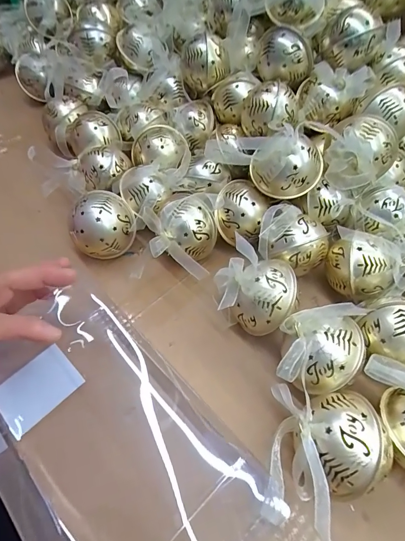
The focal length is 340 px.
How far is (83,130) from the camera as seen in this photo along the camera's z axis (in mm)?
358

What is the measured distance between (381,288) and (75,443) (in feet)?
0.88

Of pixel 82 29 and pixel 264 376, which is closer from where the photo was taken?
pixel 264 376

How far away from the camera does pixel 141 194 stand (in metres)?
0.31

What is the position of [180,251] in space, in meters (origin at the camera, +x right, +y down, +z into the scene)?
(-0.019, -0.016, 0.293)

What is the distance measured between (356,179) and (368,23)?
0.17m

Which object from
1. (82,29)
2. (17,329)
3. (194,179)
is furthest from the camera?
(82,29)

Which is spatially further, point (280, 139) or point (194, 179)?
point (194, 179)

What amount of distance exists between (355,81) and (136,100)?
23.3 centimetres

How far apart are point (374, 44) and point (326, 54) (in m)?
0.04

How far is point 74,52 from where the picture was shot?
1.332 ft

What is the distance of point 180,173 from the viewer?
318 millimetres

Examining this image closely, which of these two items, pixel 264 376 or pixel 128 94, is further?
pixel 128 94

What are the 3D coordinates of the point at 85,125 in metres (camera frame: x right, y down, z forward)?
(-0.122, -0.152, 0.357)

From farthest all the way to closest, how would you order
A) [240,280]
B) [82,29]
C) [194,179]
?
[82,29] > [194,179] > [240,280]

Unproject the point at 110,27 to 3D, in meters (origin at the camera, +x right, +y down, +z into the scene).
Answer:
(-0.110, -0.289, 0.406)

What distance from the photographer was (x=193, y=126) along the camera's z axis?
374mm

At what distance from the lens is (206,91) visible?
1.228 ft

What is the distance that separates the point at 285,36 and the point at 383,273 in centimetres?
24.6

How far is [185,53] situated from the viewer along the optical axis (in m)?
0.36

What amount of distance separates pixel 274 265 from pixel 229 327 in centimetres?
6.4

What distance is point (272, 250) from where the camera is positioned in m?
0.29

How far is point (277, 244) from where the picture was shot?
28.2 centimetres
